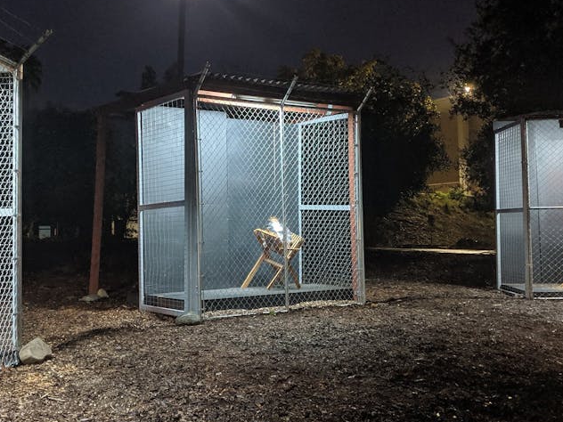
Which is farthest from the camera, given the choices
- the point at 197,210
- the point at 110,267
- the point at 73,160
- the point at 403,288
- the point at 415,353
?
the point at 73,160

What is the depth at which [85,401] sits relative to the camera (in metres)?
4.04

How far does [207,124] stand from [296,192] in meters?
1.93

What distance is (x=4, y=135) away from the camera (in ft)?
18.0

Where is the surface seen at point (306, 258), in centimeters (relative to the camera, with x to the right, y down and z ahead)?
(41, 79, 998)

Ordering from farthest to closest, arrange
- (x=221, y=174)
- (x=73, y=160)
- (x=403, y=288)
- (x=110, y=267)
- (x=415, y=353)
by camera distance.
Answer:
(x=73, y=160) > (x=110, y=267) > (x=403, y=288) > (x=221, y=174) > (x=415, y=353)

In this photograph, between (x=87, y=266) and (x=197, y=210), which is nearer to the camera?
(x=197, y=210)

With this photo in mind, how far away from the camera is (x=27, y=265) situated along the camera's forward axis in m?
13.9

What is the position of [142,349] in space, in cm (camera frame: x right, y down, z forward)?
(-136, 135, 569)

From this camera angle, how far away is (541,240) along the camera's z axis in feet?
35.1

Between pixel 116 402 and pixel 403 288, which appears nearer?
pixel 116 402

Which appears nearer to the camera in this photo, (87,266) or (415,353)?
(415,353)

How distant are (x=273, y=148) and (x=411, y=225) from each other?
15.2 m

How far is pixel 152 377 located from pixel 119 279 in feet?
22.7

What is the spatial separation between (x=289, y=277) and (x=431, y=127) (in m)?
15.1

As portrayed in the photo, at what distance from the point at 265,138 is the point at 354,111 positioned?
1.55 meters

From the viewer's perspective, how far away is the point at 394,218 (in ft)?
76.4

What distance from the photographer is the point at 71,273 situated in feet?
40.3

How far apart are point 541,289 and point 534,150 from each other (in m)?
2.56

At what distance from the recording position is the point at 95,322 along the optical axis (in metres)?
7.11

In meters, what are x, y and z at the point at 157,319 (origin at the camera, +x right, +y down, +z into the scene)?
(-1.59, 1.38, 7.45)

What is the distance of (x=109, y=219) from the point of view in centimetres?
1922

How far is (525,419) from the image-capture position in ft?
12.8
